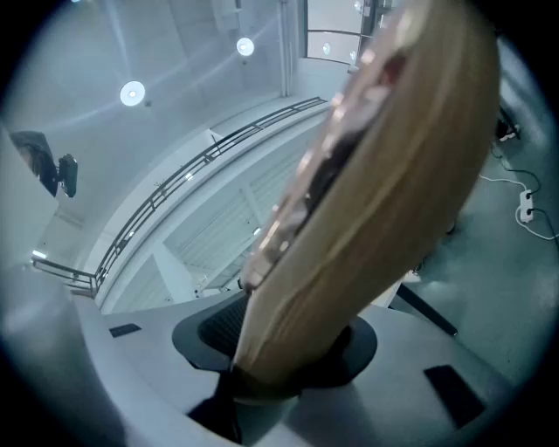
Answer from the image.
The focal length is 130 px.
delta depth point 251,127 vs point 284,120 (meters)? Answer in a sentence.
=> Point 251,127 sits deeper in the scene than point 284,120, by 0.44m.
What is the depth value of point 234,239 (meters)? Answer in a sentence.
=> Point 234,239 lies at roughly 3.19m from the camera.
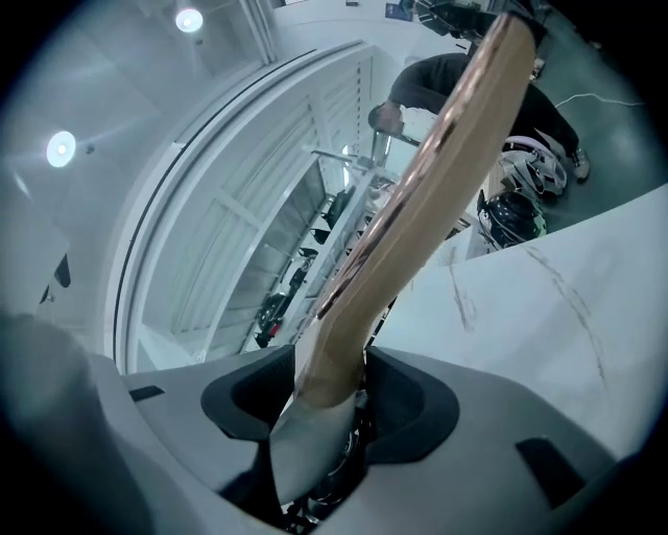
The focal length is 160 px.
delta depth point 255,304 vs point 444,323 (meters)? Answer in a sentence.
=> Point 255,304 sits deeper in the scene than point 444,323, by 1.07m.
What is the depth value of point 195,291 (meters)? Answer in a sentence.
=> Point 195,291 lies at roughly 1.66m from the camera.
